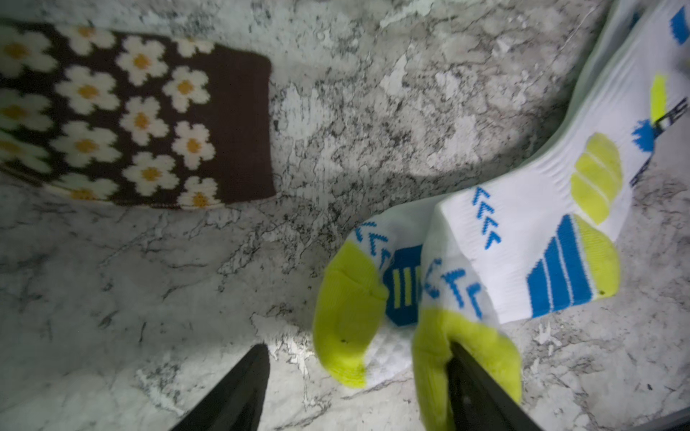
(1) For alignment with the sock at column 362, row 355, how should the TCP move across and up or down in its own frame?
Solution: 0.5 centimetres to the right, 2.1 centimetres down.
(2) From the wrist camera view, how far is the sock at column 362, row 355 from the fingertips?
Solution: ~2.6 centimetres.
